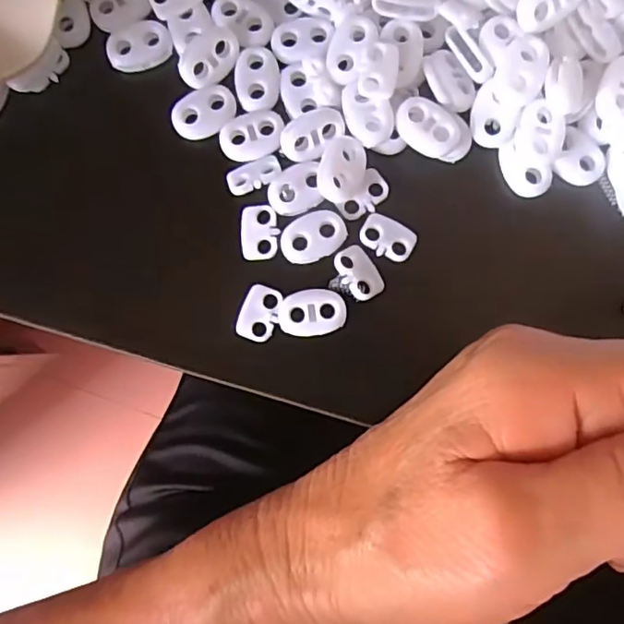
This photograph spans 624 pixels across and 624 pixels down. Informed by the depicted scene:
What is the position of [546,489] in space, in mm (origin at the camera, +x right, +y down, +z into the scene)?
(45, 34, 114)

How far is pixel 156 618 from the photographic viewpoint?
0.16m

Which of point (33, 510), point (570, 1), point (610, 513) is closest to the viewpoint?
point (610, 513)

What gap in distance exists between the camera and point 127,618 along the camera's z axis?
6.29 inches

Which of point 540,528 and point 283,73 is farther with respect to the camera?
point 283,73

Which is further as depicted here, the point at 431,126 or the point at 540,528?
the point at 431,126

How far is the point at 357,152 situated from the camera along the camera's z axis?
196mm

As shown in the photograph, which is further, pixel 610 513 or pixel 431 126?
pixel 431 126

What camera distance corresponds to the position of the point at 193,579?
0.15m

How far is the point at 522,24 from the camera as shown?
0.19 metres

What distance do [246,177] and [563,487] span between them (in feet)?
0.45

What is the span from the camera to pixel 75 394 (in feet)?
3.33

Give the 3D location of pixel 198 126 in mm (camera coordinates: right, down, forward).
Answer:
(-39, -64, 200)

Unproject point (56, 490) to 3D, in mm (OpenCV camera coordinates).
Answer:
(-500, 350, 1146)

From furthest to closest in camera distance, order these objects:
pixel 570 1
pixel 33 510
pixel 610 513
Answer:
pixel 33 510
pixel 570 1
pixel 610 513

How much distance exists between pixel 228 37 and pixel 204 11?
1.4cm

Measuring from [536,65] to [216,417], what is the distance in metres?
0.29

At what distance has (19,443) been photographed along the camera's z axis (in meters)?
1.02

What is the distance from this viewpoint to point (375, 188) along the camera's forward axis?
0.20m

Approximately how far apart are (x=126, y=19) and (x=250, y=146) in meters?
0.06

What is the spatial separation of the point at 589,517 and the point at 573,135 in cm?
13.7

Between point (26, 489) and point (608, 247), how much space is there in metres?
1.16

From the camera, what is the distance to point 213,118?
0.20 metres
